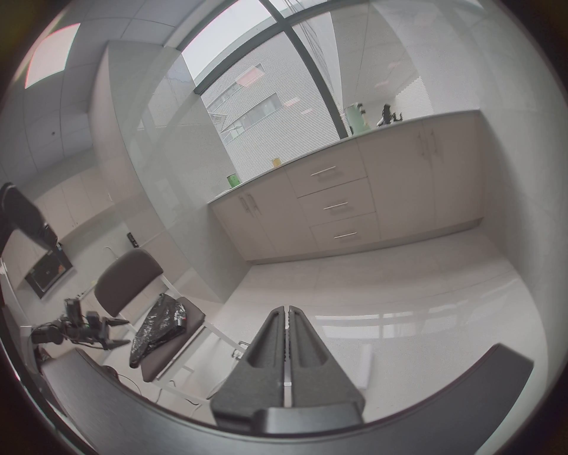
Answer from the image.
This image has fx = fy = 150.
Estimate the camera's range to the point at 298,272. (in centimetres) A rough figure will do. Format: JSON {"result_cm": 120}
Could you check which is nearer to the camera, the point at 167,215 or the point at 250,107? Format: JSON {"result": "point at 167,215"}
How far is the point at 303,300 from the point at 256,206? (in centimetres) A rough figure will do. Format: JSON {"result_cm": 74}
